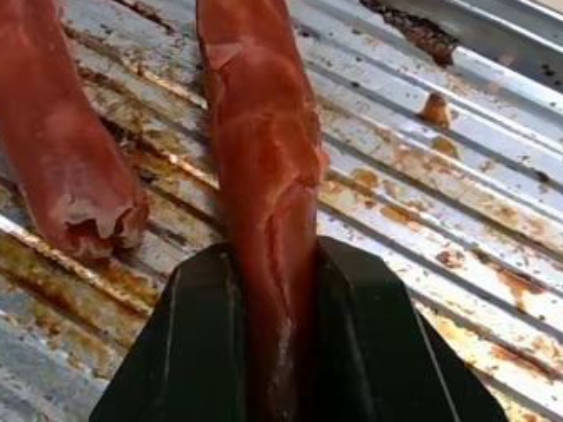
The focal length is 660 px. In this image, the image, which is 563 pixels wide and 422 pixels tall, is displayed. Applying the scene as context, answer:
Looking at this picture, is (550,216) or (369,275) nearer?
(369,275)

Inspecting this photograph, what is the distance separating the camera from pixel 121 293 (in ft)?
0.338

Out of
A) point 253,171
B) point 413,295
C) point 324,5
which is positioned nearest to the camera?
point 253,171

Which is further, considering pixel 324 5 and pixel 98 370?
pixel 324 5

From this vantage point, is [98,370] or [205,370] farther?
[98,370]

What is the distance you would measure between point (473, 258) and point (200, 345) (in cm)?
6.1

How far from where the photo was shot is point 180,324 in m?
0.073

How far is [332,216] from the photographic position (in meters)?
0.114

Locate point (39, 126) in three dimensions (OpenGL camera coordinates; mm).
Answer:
(-37, 13, -100)

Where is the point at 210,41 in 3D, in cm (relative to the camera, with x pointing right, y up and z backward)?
(-1.2, 2.7, -10.6)

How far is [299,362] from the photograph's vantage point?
8.3cm

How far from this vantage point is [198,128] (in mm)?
120

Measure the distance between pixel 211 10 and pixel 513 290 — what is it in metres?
0.068

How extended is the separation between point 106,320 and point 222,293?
30 mm

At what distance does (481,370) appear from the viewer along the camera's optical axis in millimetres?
105

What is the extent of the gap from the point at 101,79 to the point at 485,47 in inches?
2.92

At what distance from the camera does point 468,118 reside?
125 millimetres

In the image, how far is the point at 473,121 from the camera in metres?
0.125

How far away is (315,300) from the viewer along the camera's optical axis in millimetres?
87

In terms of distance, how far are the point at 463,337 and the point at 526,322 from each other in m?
0.011

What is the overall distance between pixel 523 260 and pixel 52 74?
0.084 meters

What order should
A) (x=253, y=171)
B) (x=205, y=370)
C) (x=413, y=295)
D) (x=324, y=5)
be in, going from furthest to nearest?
1. (x=324, y=5)
2. (x=413, y=295)
3. (x=253, y=171)
4. (x=205, y=370)

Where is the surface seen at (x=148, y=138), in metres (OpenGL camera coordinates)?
(-0.024, 0.013, -0.117)
